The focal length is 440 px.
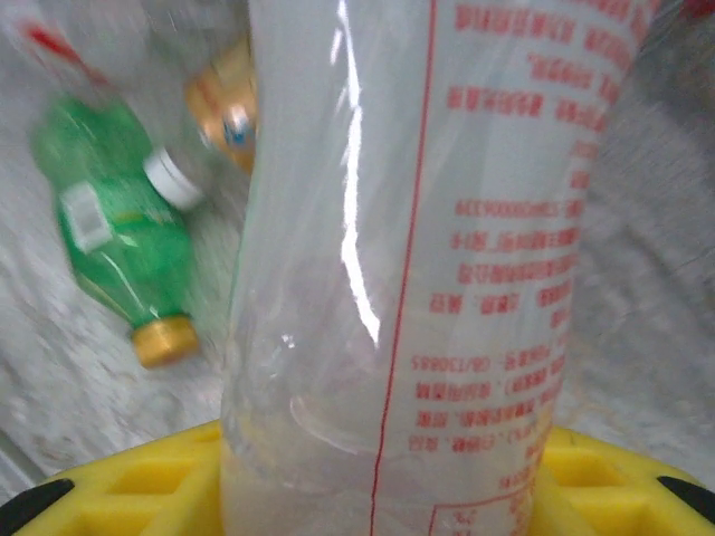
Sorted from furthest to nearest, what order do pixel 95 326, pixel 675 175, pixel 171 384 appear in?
pixel 95 326
pixel 171 384
pixel 675 175

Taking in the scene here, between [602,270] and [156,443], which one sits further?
[602,270]

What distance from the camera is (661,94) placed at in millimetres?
218

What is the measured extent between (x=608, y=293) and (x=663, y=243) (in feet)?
0.11

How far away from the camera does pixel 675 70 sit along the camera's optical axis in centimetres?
21.8

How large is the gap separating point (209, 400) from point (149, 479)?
0.19 metres

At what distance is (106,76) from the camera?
0.29 m

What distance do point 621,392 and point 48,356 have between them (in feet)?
1.10

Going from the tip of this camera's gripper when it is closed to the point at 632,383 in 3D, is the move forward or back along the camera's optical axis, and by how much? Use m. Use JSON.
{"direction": "forward", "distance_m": 0.106}

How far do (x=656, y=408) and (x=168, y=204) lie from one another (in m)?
0.26

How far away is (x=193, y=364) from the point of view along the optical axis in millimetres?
255

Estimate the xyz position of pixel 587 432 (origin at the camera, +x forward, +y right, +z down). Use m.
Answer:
(0.200, 0.106, 0.076)

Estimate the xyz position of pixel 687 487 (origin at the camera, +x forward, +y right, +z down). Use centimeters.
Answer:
(6.0, 4.6, 3.0)

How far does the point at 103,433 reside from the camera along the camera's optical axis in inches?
10.32

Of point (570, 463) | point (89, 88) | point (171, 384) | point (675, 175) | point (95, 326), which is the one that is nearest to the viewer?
point (570, 463)

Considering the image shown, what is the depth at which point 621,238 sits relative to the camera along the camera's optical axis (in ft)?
0.69

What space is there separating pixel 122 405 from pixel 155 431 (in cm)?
2.9

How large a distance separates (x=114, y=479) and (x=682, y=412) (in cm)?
22.4

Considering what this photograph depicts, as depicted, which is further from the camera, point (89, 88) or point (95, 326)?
point (89, 88)

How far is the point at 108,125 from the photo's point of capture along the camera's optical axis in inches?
9.80

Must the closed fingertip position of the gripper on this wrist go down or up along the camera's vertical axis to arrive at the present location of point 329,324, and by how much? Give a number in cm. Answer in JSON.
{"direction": "up", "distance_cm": 2.9}

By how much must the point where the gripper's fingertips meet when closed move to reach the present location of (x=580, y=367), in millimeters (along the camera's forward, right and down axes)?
(113, 104, 12)

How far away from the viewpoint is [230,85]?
0.20 meters

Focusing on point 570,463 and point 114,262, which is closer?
point 570,463

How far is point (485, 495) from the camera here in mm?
50

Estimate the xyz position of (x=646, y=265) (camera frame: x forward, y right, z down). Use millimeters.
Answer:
(206, 137, -2)

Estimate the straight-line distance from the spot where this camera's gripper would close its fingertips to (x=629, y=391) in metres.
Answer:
0.16
